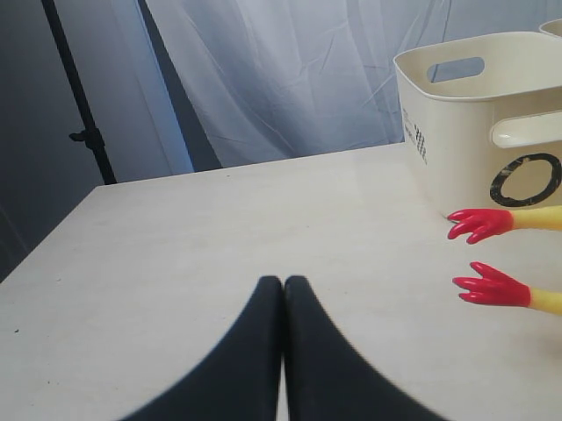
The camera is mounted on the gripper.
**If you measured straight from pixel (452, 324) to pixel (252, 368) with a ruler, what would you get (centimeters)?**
about 33 cm

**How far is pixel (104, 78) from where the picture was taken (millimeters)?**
about 1020 mm

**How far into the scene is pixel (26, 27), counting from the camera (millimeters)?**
about 894 mm

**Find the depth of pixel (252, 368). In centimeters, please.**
about 7 cm

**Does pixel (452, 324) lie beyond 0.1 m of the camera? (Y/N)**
Y

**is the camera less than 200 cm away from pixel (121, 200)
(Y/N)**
Y

